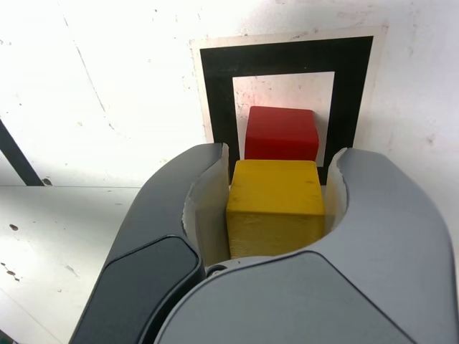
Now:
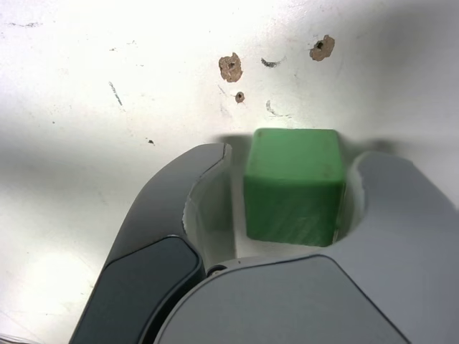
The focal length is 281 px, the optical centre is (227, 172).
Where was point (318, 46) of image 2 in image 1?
hidden
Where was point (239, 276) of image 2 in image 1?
on the gripper
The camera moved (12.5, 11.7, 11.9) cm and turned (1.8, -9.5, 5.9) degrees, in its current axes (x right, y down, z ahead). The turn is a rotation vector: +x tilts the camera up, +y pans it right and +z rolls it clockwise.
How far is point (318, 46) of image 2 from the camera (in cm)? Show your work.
Match in image 1: hidden, so can't triangulate
Depth by eye ≈ 11.5 cm
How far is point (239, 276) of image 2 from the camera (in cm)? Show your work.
Match in image 1: it moves with the camera, so can't triangulate
Depth by eye ≈ 5.9 cm
